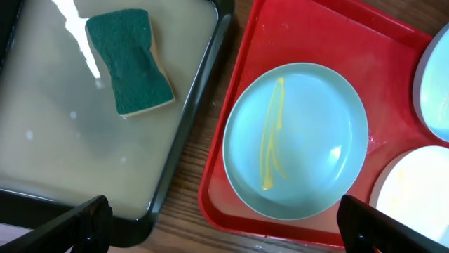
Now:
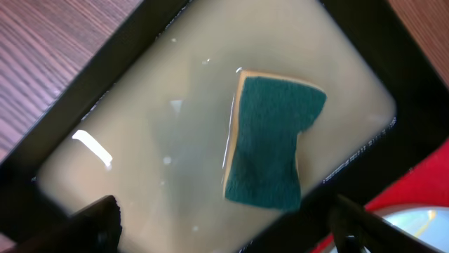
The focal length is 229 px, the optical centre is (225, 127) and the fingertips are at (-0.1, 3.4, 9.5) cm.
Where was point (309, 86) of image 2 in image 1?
[129, 9]
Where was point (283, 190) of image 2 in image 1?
[153, 86]
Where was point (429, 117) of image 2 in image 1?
out of view
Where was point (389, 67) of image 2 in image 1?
out of view
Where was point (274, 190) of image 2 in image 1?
[146, 89]
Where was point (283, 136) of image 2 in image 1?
[133, 50]
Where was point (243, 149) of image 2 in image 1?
[114, 74]
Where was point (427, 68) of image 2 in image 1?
out of view
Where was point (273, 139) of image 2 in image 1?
[127, 55]
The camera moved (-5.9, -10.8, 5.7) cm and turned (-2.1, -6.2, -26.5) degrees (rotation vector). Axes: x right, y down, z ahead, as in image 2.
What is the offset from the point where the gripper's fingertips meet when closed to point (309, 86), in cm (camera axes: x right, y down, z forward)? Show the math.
Match in image 1: (129, 9)
Lens distortion: small
With the camera's turn undone = (129, 9) rotated by (2.1, 6.2, 26.5) degrees = (218, -23)
Parallax in y = -23 - 86 = -109 px
Pixels from centre = -23 - 127 = -150 px
Depth = (focal length * move down - pixels from centre * move ahead) / parallax = (229 * (-10.8) - (-150) * 5.7) / (-109) = (-2473.2 - (-855)) / (-109) = -1618.2 / (-109) = 14.8 cm
Right of the camera = (x - centre x) * depth / focal length = (309 - 225) * 14.8 / 229 = 5.4 cm
Down from the camera = (y - centre y) * depth / focal length = (86 - 127) * 14.8 / 229 = -2.6 cm
From the fingertips = (right, down, depth) - fingertips = (5.4, -2.6, 14.8) - (-0.1, 3.4, 9.5) = (5.5, -6.0, 5.3) cm
Between the fingers? no
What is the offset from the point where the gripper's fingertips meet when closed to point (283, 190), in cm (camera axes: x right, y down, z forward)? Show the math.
Match in image 1: (153, 86)
Lens distortion: small
With the camera's turn undone = (153, 86) rotated by (2.1, 6.2, 26.5) degrees = (205, 57)
Parallax in y = 57 - 190 = -133 px
Pixels from centre = 57 - 127 = -70 px
Depth = (focal length * move down - pixels from centre * move ahead) / parallax = (229 * (-10.8) - (-70) * 5.7) / (-133) = (-2473.2 - (-399)) / (-133) = -2074.2 / (-133) = 15.6 cm
Right of the camera = (x - centre x) * depth / focal length = (283 - 225) * 15.6 / 229 = 4.0 cm
Down from the camera = (y - centre y) * depth / focal length = (190 - 127) * 15.6 / 229 = 4.3 cm
From the fingertips = (right, down, depth) - fingertips = (4.0, 4.3, 15.6) - (-0.1, 3.4, 9.5) = (4.1, 0.9, 6.1) cm
Between the fingers? no
